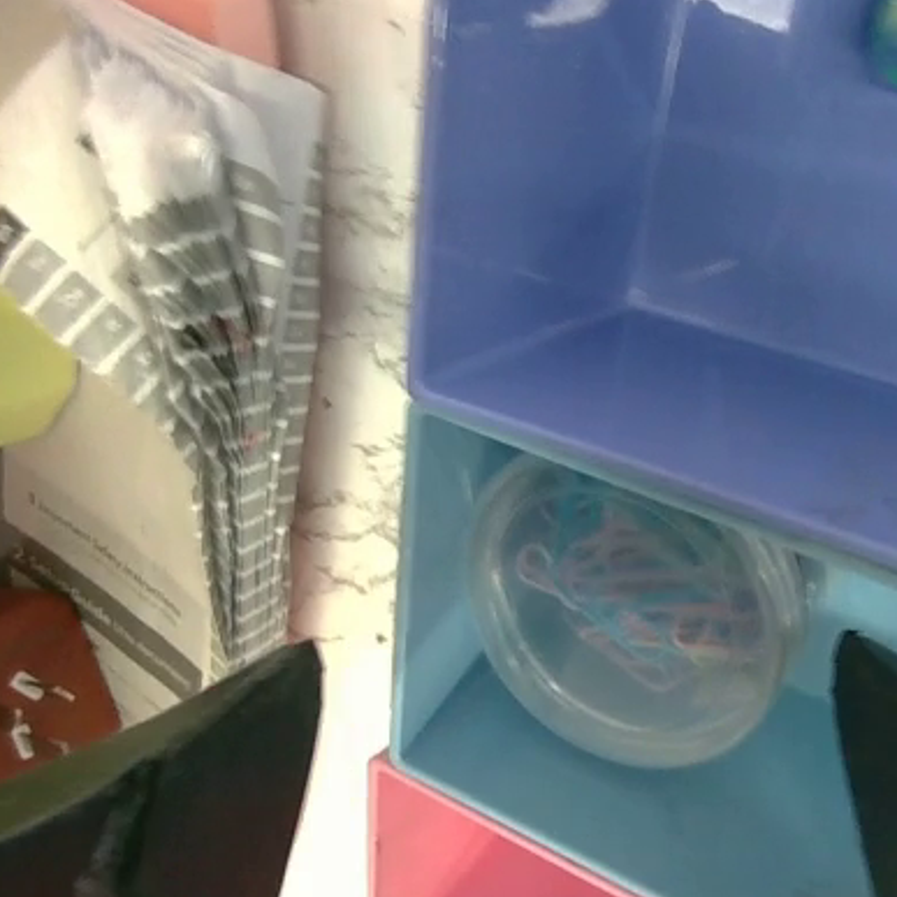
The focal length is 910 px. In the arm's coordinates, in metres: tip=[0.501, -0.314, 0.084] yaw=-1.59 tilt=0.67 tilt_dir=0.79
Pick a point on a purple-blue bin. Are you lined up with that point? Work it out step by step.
Purple-blue bin: at (874, 399)
Going straight down, the gripper lands at: (626, 608)
Offset right in the picture: about 0.032 m
Offset up in the picture: about 0.037 m
Picture right, in the arm's axes = (cos(yaw), sin(yaw)) = (cos(-1.59), sin(-1.59)) = (-0.019, -1.000)
Picture up, in the arm's axes = (-sin(yaw), cos(yaw)) = (1.000, -0.019)
Move = offset right * picture right + offset up * picture up = 0.032 * (-0.019, -1.000) + 0.037 * (1.000, -0.019) = (0.036, -0.033) m
New position = tip + move = (0.501, -0.314) + (0.036, -0.033) = (0.537, -0.347) m
Distance to move = sqrt(0.036^2 + (-0.033)^2) = 0.049 m
Lined up (within 0.02 m)? 0.049 >= 0.02, so no
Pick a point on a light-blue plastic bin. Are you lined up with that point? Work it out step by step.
Light-blue plastic bin: at (759, 851)
Going straight down, the gripper lands at: (626, 608)
Offset right in the picture: about 0.030 m
Offset up in the picture: about -0.037 m
Picture right, in the arm's axes = (cos(yaw), sin(yaw)) = (cos(-1.59), sin(-1.59)) = (-0.019, -1.000)
Picture up, in the arm's axes = (-sin(yaw), cos(yaw)) = (1.000, -0.019)
Move = offset right * picture right + offset up * picture up = 0.030 * (-0.019, -1.000) + (-0.037) * (1.000, -0.019) = (-0.038, -0.029) m
New position = tip + move = (0.501, -0.314) + (-0.038, -0.029) = (0.463, -0.343) m
Distance to move = sqrt((-0.038)^2 + (-0.029)^2) = 0.048 m
Lined up (within 0.02 m)? 0.048 >= 0.02, so no
